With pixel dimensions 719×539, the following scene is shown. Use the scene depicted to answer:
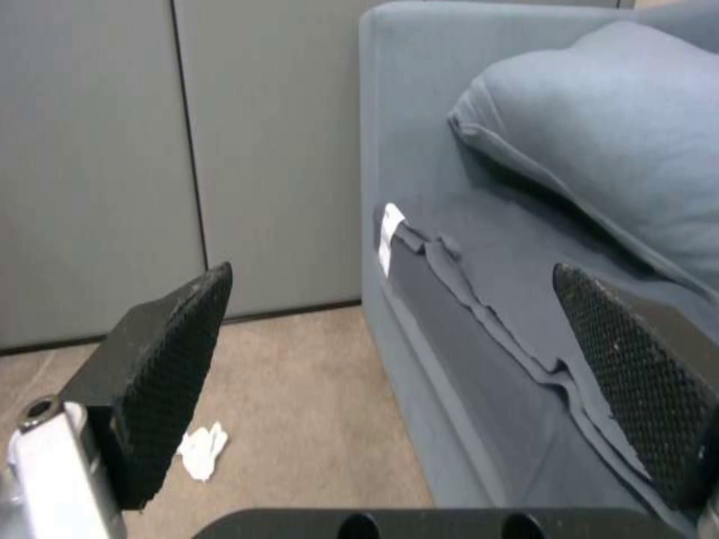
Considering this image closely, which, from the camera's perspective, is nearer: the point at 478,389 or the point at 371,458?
the point at 478,389

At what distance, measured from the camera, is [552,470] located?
27.8cm

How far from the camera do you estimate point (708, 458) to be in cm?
7.1

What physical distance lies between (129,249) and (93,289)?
0.130m

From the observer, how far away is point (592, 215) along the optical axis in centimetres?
49.7

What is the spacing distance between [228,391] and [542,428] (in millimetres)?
664

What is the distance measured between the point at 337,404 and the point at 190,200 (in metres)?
0.542

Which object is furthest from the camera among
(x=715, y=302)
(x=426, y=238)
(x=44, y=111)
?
(x=44, y=111)

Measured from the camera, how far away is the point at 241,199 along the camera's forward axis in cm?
95.4

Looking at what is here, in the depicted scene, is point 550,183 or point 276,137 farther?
point 276,137

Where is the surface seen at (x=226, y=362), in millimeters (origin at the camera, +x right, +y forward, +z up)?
(-315, 866, -171)

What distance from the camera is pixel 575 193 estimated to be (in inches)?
20.37

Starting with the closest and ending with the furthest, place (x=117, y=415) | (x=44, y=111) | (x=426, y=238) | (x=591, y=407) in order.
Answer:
(x=117, y=415) → (x=591, y=407) → (x=426, y=238) → (x=44, y=111)

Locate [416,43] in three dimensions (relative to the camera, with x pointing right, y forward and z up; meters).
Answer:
(0.120, 0.765, 0.352)

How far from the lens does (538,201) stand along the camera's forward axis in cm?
68.0

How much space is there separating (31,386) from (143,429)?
100.0 cm

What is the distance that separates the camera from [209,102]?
864 mm

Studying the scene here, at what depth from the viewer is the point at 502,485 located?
1.079 ft

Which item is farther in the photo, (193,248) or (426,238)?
(193,248)

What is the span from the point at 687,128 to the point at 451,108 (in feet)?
1.535

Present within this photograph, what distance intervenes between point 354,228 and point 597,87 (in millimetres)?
659

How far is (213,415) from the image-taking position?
2.390ft

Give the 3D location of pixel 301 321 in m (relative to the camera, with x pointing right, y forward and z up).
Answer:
(-0.161, 1.019, -0.115)
